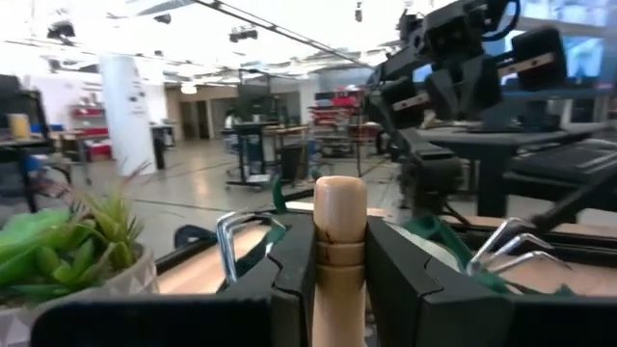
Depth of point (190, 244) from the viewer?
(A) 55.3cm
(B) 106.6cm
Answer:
(A)
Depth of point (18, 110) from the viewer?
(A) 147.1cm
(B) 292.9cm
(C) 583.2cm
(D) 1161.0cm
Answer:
(B)
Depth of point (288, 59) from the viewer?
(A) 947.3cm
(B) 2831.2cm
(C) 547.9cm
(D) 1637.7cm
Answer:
(C)
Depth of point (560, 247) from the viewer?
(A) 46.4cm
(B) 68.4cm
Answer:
(A)
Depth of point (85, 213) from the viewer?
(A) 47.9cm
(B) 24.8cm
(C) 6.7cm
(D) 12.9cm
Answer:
(B)
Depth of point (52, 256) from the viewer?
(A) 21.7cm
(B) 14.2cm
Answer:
(A)
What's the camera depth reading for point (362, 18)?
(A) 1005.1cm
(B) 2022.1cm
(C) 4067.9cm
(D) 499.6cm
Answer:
(D)
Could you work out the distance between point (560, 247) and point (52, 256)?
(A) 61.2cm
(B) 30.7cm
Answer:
(A)
